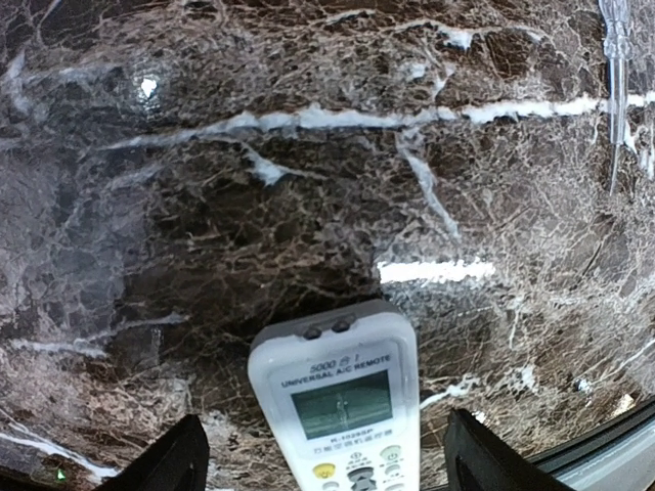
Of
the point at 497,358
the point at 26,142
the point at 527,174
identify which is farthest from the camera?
the point at 497,358

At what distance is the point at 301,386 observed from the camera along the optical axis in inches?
3.68

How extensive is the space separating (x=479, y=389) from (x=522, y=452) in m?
0.096

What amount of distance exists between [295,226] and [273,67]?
45 millimetres

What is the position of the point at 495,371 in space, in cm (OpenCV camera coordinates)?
(7.9, 5.6, 13.7)

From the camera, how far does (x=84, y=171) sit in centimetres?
8.5

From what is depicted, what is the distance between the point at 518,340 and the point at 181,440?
135 millimetres

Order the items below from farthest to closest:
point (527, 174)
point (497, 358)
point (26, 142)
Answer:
1. point (497, 358)
2. point (527, 174)
3. point (26, 142)

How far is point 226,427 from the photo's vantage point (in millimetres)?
124

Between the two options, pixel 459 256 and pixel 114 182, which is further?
pixel 459 256

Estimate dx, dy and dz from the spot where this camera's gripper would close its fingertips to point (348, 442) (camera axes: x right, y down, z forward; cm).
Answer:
(0.7, 1.1, 1.3)

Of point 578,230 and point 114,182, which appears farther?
point 578,230

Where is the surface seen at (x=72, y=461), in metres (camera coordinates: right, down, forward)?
(-0.126, 0.109, 0.124)

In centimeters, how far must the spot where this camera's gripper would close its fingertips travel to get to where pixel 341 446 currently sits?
1.9

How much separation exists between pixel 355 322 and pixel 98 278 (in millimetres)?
81

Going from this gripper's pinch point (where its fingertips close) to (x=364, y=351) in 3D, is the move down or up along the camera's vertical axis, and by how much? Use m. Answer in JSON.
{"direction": "up", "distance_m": 0.025}

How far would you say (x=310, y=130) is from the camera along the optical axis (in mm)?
92

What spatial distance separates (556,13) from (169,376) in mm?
193

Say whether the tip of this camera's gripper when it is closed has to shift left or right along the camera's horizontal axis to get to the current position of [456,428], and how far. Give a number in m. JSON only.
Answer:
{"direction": "right", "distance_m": 0.036}

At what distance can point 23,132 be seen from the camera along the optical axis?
77 millimetres

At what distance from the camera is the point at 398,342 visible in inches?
3.70

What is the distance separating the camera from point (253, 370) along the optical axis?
92 millimetres

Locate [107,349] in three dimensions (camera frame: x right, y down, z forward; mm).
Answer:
(-75, 36, 105)

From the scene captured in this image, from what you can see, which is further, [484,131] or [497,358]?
[497,358]

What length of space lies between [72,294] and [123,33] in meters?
0.083

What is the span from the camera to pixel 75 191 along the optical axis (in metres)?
0.087

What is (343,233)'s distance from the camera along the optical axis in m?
0.104
